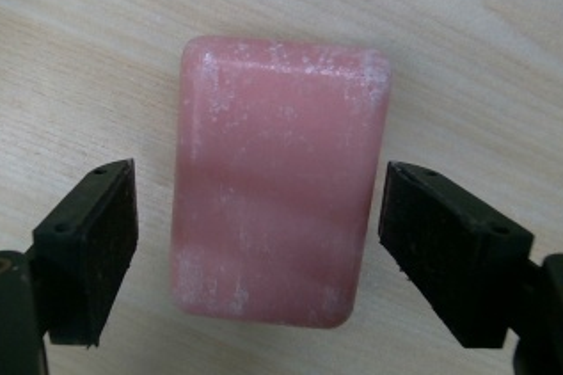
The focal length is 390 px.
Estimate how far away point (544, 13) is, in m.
0.11
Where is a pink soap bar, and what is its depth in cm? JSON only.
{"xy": [285, 102], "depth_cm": 7.7}
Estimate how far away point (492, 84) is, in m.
0.12
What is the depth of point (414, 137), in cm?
12.3
